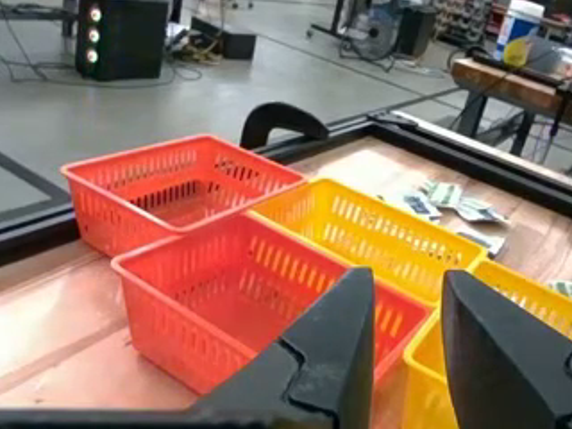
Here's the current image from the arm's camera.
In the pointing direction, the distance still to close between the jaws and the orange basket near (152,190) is 34.6 cm.
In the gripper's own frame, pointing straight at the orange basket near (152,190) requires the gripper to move down.
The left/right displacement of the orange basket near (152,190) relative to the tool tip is 17.8 cm left.
